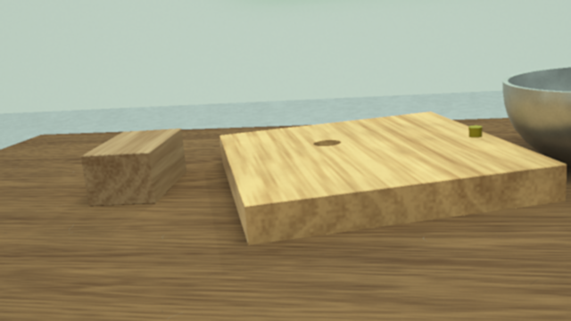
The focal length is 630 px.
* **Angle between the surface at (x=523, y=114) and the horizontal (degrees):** 77
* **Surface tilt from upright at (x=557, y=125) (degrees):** 15
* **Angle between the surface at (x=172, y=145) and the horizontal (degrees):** 90
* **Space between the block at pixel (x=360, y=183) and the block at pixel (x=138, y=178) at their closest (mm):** 31
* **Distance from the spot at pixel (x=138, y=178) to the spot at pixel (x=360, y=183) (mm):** 163
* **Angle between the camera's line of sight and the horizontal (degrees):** 14
